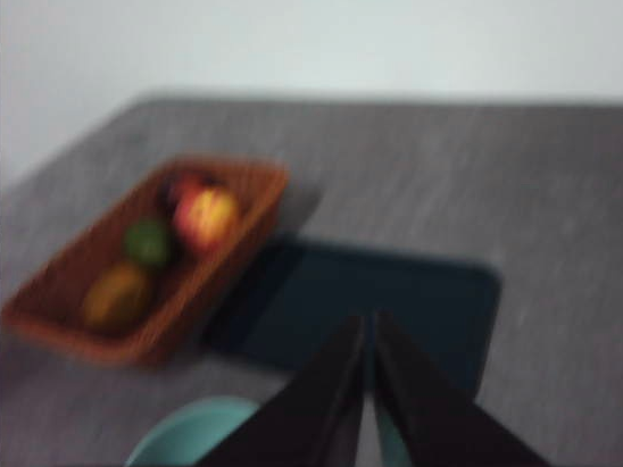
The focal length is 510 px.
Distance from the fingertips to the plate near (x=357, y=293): 15.8 inches.
